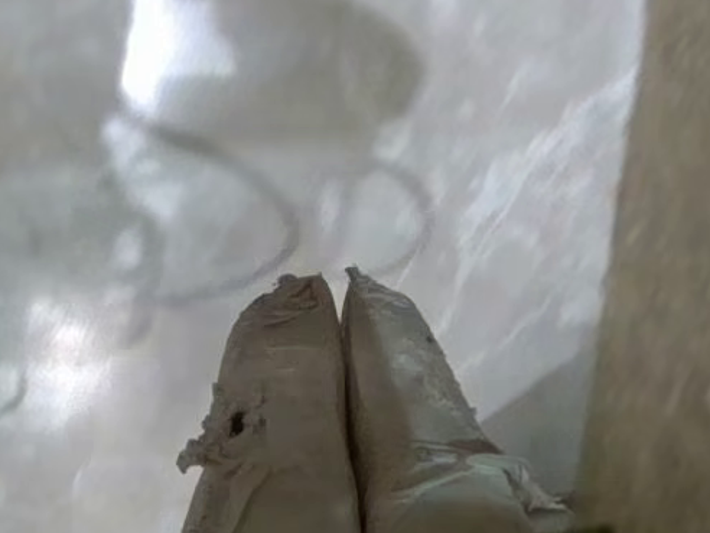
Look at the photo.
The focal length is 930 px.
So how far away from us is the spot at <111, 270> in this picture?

21.3in

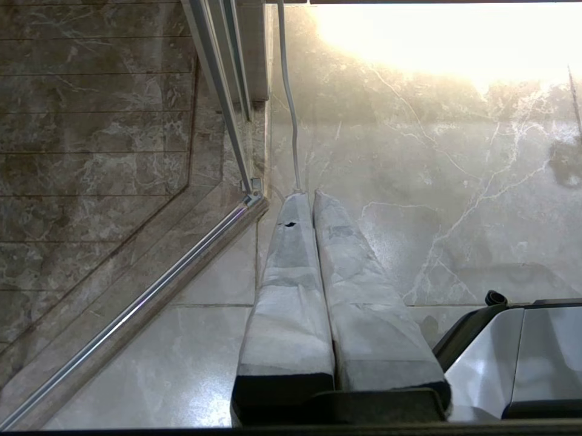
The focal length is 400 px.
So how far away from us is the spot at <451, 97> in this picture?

27.8in

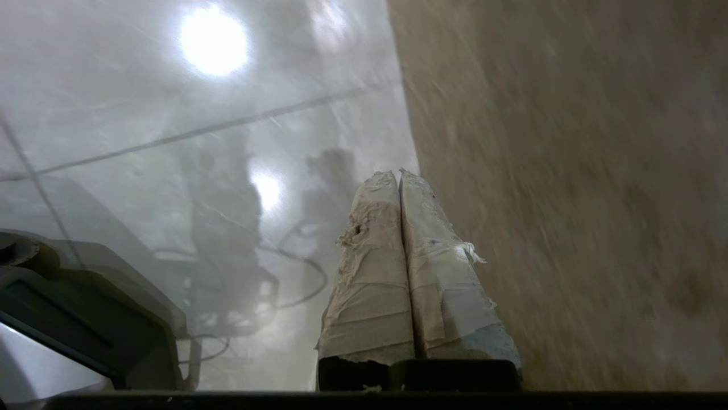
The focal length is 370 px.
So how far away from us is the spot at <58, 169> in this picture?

18.2in

